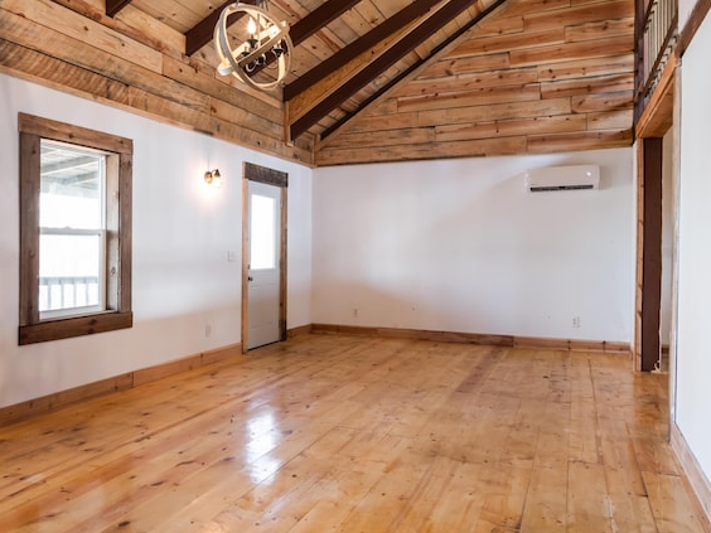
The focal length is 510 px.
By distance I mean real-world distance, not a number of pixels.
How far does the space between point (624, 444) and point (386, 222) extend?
180 inches

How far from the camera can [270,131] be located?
639 centimetres

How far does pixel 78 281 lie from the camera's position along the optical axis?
417 cm

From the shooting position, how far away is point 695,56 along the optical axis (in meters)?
2.88

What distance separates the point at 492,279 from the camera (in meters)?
6.83

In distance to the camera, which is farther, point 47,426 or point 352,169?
point 352,169

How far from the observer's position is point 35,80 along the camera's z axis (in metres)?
3.61

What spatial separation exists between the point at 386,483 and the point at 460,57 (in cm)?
572

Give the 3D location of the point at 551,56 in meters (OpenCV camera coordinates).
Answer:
(2.40, -2.58, 6.37)

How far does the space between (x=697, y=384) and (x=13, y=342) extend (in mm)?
4226

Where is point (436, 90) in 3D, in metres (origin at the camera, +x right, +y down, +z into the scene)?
(1.09, -2.37, 6.94)

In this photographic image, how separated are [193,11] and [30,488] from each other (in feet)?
13.1

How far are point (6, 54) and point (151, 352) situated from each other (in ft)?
8.57

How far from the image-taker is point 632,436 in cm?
347

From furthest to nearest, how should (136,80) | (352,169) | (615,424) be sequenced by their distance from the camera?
1. (352,169)
2. (136,80)
3. (615,424)

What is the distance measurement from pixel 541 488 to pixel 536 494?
9cm

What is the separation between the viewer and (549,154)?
21.5ft

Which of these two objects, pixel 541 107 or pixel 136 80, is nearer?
pixel 136 80

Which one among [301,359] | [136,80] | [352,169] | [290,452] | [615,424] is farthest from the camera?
[352,169]

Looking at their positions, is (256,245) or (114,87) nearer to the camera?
(114,87)

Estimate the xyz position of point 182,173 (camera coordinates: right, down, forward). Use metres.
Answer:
(-1.72, -0.92, 5.03)

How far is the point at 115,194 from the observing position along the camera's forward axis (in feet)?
14.2

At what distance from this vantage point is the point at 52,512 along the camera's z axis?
2348 mm
